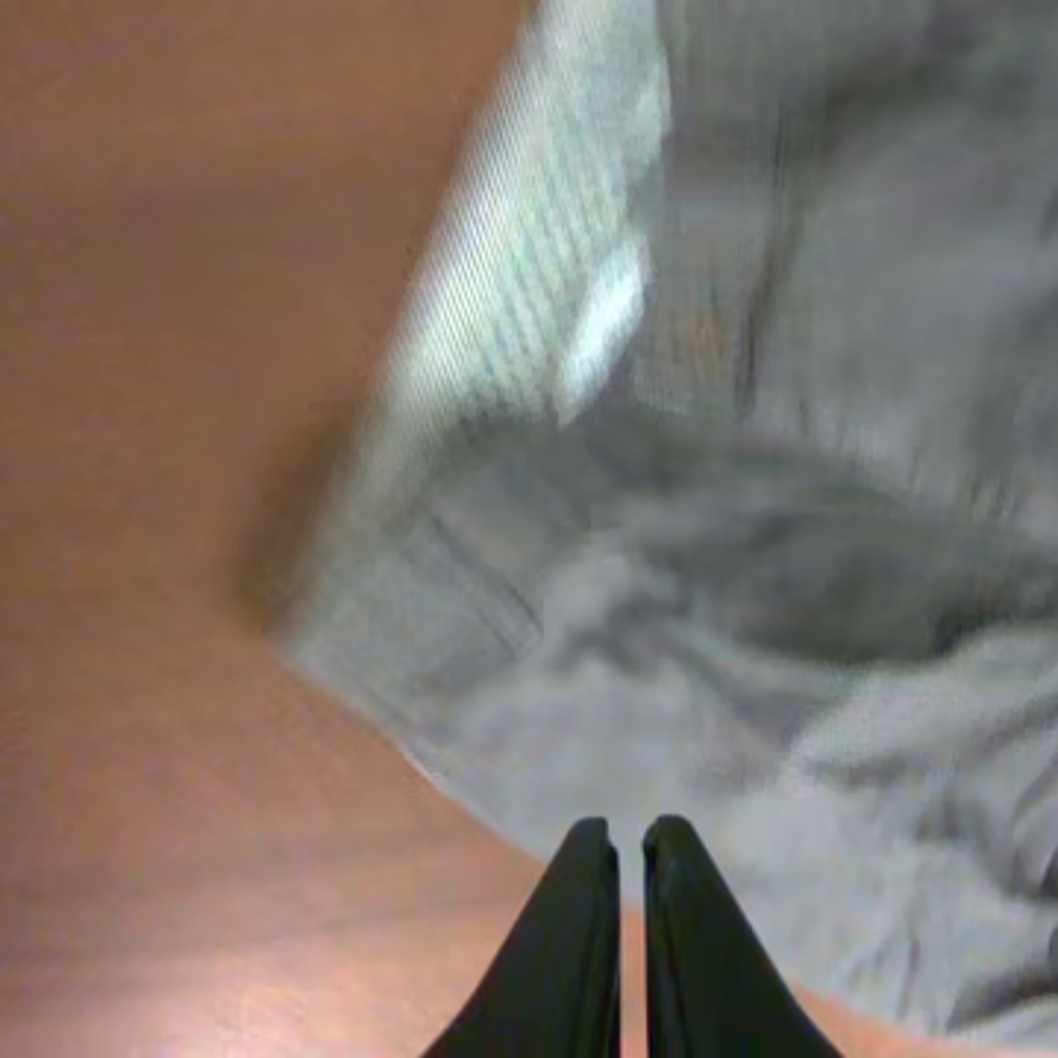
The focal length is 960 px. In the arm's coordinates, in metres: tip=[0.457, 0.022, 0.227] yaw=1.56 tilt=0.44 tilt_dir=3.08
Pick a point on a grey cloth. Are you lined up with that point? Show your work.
Grey cloth: pixel (1021, 577)
Spot straight below the gripper: (622, 624)
Offset right in the picture ~ 0.132 m
Offset up in the picture ~ 0.016 m
Picture right, in the arm's axes = (cos(yaw), sin(yaw)) = (cos(1.56), sin(1.56)) = (0.011, 1.000)
Picture up, in the arm's axes = (-sin(yaw), cos(yaw)) = (-1.000, 0.011)
Move = offset right * picture right + offset up * picture up = 0.132 * (0.011, 1.000) + 0.016 * (-1.000, 0.011) = (-0.015, 0.132) m
New position = tip + move = (0.457, 0.022) + (-0.015, 0.132) = (0.442, 0.154) m
Length of the move = sqrt((-0.015)**2 + 0.132**2) = 0.133 m
Lined up (within 0.02 m)? 0.133 >= 0.02, so no
